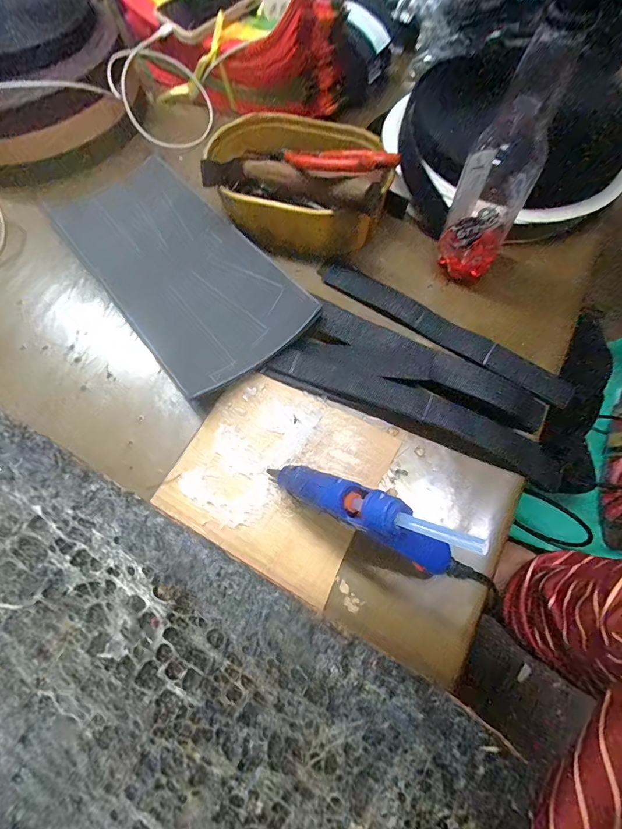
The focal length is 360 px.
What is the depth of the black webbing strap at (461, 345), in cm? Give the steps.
Edges: (322, 267), (569, 399)
Real size ~ 26.6 cm
Apparent size = sqrt((569 - 322)**2 + (399 - 267)**2) = 280 px
Distance = focal length * real size / apparent size = 360 * 26.6 / 280 = 34.2 cm
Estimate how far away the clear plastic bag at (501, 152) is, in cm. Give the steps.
Edges: (575, 32), (445, 274)
Real size ~ 23.2 cm
Apparent size = sqrt((575 - 445)**2 + (274 - 32)**2) = 275 px
Distance = focal length * real size / apparent size = 360 * 23.2 / 275 = 30.4 cm
